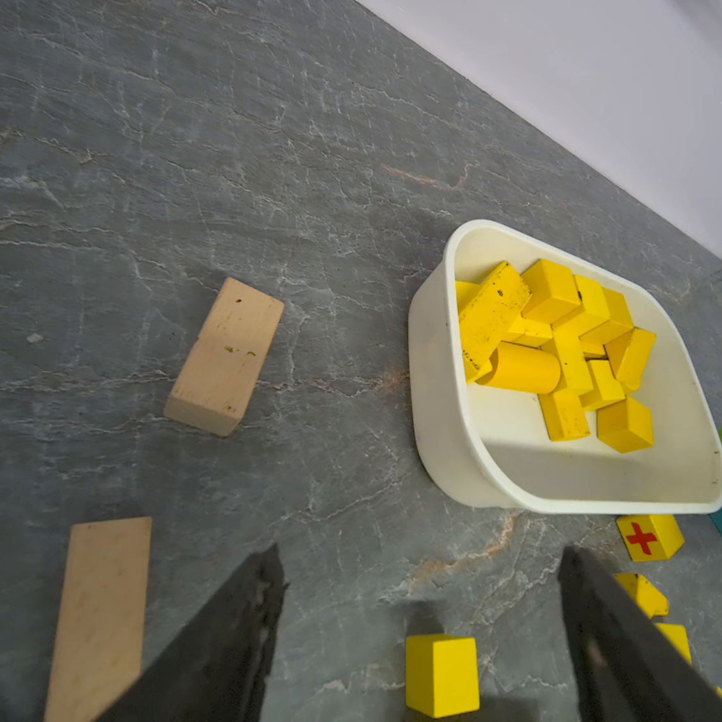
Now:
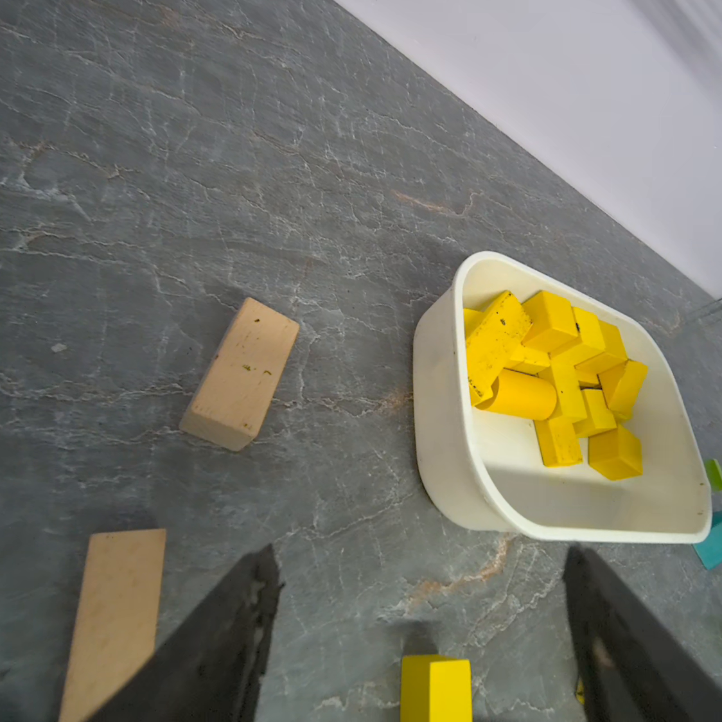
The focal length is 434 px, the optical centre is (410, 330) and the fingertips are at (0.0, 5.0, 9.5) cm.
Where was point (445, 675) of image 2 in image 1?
[448, 656]
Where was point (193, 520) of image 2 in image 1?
[182, 508]
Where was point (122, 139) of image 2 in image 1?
[94, 123]
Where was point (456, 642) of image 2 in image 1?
[462, 620]
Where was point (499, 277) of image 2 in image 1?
[494, 247]
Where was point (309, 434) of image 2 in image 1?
[302, 416]
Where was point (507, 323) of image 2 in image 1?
[504, 294]
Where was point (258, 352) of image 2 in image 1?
[240, 333]
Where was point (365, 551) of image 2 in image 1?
[364, 532]
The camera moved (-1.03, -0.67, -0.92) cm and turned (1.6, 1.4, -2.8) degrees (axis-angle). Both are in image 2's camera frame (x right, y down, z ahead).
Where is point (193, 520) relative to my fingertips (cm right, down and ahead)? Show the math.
Same point in image 1: (182, 508)
Lens distortion: small
With the camera's turn undone = (182, 508) rotated by (-1.6, -1.4, 2.8) degrees = (157, 513)
Shift in x = 157 - 193 = -36 px
Pixels from centre = 157 - 410 = -253 px
Depth = (focal length · move right - pixels from centre · move ahead) / shift = (434 · (-1.03) - (-253) · (-0.92)) / (-36) = (-447.02 - 232.76) / (-36) = -679.78 / (-36) = 18.9 cm
Right of the camera ≈ -9.5 cm
Down from the camera ≈ 7.8 cm
Offset = (right, down, depth) - fingertips = (-9.5, 7.8, 18.9) - (0.0, 5.0, 9.5) = (-9.5, 2.8, 9.4) cm
Would closing now pinch that exact spot? no
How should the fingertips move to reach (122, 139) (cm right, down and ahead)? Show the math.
Same point in image 1: (94, 123)
Lens distortion: small
With the camera's turn undone = (94, 123) rotated by (-1.6, -1.4, 2.8) degrees = (92, 119)
Shift in x = 92 - 122 = -30 px
Pixels from centre = 92 - 410 = -318 px
Depth = (focal length · move right - pixels from centre · move ahead) / shift = (434 · (-1.03) - (-318) · (-0.92)) / (-30) = (-447.02 - 292.56) / (-30) = -739.58 / (-30) = 24.7 cm
Right of the camera ≈ -16.5 cm
Down from the camera ≈ -10.2 cm
Offset = (right, down, depth) - fingertips = (-16.5, -10.2, 24.7) - (0.0, 5.0, 9.5) = (-16.5, -15.2, 15.2) cm
Would closing now pinch that exact spot? no
